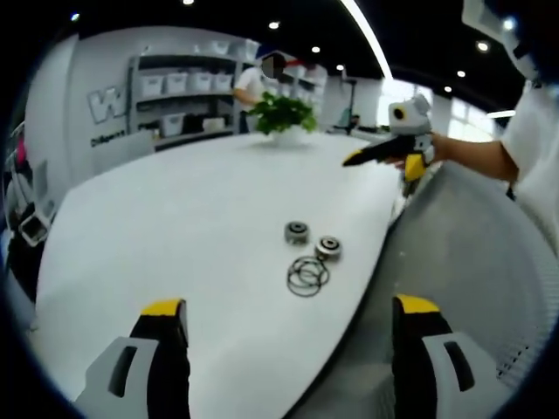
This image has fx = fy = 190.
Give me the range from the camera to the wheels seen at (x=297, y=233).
286 mm.
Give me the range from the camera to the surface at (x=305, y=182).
518 mm.
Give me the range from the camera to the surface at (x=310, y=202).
418 mm.
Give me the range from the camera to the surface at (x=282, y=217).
355 mm.
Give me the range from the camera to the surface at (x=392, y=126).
277 mm.
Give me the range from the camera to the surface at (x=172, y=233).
289 mm.
